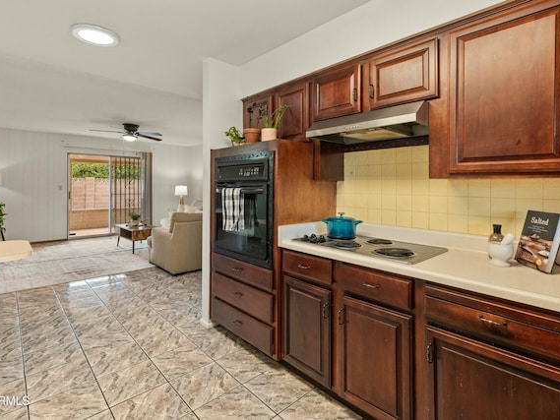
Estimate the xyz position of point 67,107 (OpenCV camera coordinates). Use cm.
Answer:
(-315, -151, 455)

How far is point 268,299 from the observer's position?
216 cm

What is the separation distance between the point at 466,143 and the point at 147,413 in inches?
87.8

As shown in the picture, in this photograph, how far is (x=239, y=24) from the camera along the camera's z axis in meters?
2.15

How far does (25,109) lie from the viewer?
466cm

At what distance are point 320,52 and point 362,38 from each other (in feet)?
1.10

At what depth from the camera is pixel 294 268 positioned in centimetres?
201

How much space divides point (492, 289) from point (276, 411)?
130cm

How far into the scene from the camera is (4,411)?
1.71m

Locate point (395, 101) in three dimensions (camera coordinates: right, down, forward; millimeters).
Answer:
(663, -624, 1815)

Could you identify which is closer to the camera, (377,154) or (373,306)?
(373,306)

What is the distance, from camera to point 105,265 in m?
4.93

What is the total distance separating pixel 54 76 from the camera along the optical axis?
3232 millimetres

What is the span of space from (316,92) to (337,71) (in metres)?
0.20

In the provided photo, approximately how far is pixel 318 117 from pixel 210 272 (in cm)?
160

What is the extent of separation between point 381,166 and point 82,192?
8776mm

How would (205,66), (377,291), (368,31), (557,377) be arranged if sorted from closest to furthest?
(557,377) → (377,291) → (368,31) → (205,66)

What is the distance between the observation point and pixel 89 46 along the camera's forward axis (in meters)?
2.50

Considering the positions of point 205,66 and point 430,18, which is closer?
point 430,18

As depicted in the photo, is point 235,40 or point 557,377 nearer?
point 557,377

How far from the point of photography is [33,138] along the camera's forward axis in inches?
254

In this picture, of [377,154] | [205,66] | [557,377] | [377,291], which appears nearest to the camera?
[557,377]

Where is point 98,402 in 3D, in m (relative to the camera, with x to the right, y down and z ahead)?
(-1.05, 1.12, 1.79)
